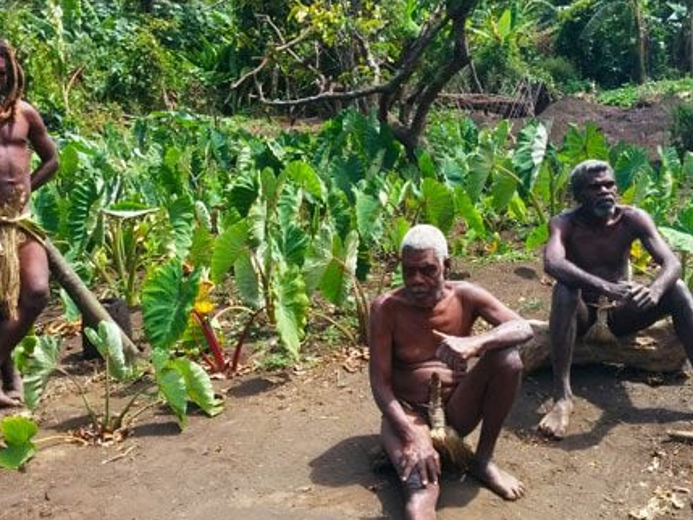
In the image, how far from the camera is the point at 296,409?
432 centimetres

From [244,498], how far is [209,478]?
0.22 meters

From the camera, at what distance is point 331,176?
22.8 ft

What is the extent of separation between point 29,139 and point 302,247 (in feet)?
4.97

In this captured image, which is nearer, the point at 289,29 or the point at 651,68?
the point at 289,29

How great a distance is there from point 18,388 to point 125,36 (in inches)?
481

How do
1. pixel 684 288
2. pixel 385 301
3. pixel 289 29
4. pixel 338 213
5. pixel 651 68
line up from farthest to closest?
pixel 651 68 > pixel 289 29 > pixel 338 213 > pixel 684 288 > pixel 385 301

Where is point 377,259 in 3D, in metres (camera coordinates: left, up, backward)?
(-0.22, 0.01, -6.62)

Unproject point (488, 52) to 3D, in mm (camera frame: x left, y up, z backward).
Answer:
(-2827, 4130, -18208)

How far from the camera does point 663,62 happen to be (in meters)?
22.6

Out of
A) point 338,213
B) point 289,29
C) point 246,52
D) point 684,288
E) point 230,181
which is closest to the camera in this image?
point 684,288

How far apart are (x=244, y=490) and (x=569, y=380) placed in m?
1.62

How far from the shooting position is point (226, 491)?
3.54 metres

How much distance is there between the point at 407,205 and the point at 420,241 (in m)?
3.24

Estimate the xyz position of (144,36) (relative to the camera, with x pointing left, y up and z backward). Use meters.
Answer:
(3.37, 3.73, -15.21)

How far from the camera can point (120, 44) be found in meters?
15.5

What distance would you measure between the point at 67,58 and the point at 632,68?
14.1 m

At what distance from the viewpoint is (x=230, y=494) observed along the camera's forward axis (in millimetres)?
3516

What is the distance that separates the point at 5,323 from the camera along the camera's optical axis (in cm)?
446

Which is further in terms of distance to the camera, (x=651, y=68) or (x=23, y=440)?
(x=651, y=68)

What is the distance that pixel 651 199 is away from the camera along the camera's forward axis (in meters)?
6.29

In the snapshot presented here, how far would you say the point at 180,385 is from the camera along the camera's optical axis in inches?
153

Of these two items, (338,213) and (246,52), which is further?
(246,52)
